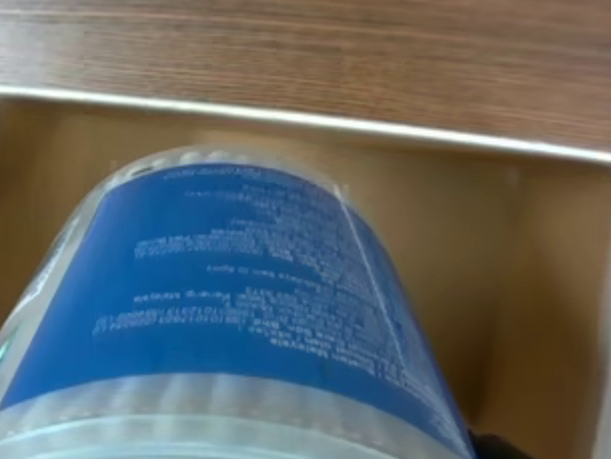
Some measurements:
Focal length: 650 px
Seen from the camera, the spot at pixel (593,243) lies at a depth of 28 centimeters.
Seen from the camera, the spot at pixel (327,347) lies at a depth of 7 centimeters.
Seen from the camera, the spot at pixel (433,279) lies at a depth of 28 centimeters.
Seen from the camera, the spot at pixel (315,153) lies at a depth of 28 centimeters.
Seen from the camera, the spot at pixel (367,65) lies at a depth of 27 centimeters.
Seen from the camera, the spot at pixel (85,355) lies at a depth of 7 centimeters.
